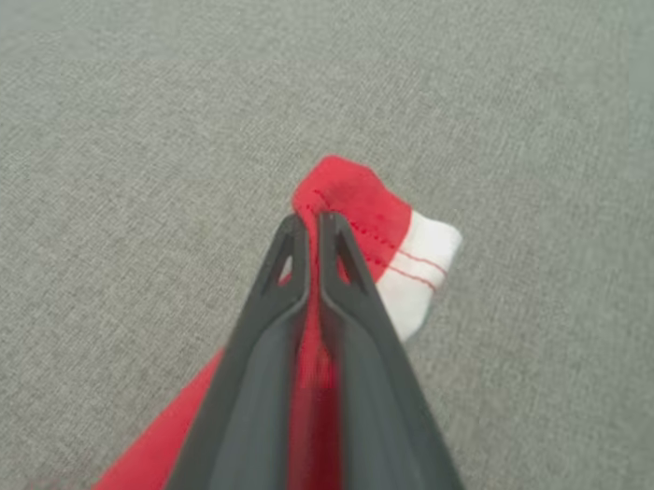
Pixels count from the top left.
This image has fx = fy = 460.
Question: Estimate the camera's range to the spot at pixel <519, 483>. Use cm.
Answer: I'd estimate 16.1 cm.

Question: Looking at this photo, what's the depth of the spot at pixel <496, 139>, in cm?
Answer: Looks like 21.7 cm.

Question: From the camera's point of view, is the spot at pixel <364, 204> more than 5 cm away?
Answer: Yes

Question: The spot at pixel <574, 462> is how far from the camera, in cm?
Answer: Close to 16.7 cm.

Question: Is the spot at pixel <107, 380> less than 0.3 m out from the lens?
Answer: Yes

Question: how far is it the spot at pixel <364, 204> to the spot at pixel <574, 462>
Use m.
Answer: That's roughly 0.129 m.

